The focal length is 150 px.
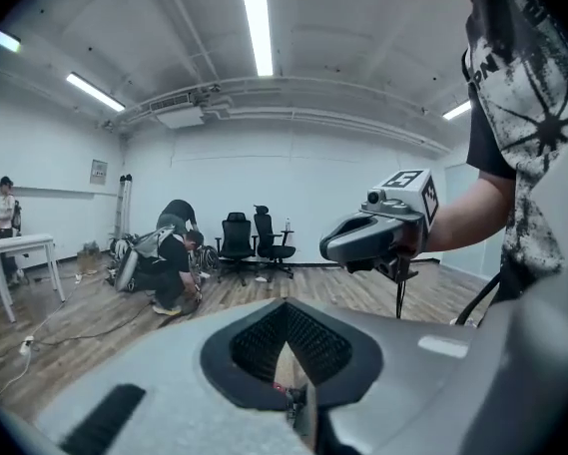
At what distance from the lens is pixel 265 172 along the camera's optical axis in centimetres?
282.0

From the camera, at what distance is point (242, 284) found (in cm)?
207.2

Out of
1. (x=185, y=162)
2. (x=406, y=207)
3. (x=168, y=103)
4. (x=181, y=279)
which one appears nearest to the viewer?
(x=406, y=207)

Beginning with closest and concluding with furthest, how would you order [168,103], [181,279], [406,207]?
[406,207] < [181,279] < [168,103]

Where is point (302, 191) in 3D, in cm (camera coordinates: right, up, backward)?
(36.6, 70.1, -284.4)

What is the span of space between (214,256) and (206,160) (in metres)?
2.002

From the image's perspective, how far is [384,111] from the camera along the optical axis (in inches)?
96.22

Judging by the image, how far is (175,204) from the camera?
1.944m

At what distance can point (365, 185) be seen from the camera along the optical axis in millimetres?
2830

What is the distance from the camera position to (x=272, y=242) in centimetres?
252.4

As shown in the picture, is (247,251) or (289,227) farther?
(289,227)

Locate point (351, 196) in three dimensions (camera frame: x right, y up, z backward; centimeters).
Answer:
(135.6, 62.6, -284.6)

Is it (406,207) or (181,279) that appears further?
(181,279)

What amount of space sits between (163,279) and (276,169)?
253.4 cm

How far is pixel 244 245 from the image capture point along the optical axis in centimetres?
260.7

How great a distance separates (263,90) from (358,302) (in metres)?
3.708

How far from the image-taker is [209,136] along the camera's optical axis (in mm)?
2752

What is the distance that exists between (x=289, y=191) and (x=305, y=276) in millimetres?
1600

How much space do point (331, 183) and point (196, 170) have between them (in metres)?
2.818

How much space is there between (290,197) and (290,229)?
63.2 centimetres

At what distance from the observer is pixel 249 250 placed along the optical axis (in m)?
2.210

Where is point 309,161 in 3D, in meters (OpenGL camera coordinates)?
(0.515, 1.308, -2.810)

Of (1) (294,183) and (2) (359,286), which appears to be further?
(1) (294,183)
